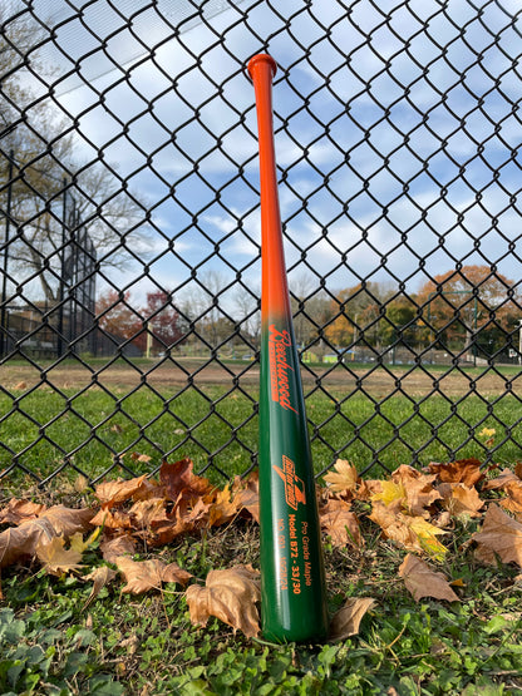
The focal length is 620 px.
how wide would u say the baseball bat at (284, 425) is
A rough figure will do. Write numbers in words. -> Five centimetres.
Find the depth of the baseball bat at (284, 425). A rough figure will do. Write numbers in words. -> Eighty-three centimetres.
Length of the baseball bat at (284, 425) (longest side)? A rough figure will do. Write numbers in words. -> Seventy-six centimetres.
